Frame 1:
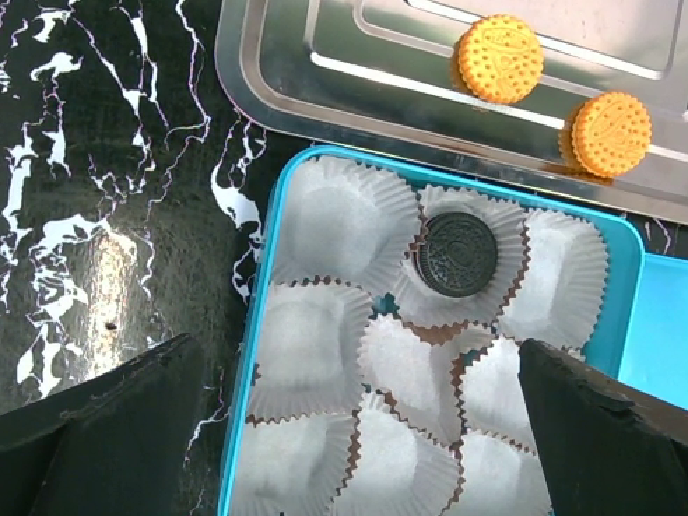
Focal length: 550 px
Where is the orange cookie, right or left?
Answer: Right.
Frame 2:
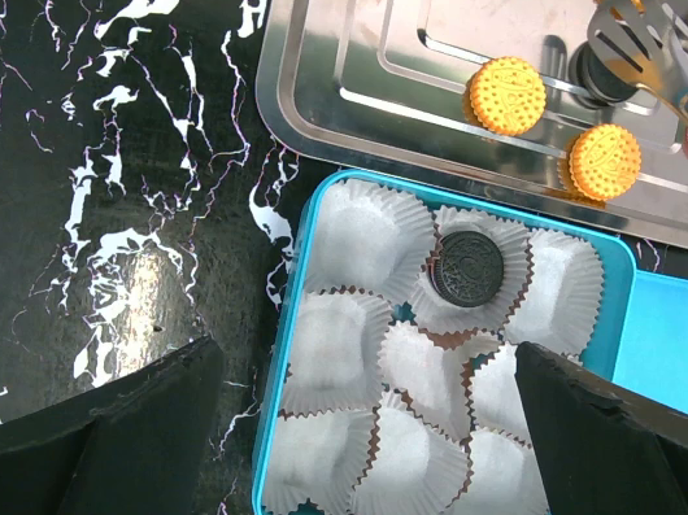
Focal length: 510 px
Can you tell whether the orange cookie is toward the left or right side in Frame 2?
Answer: Right.
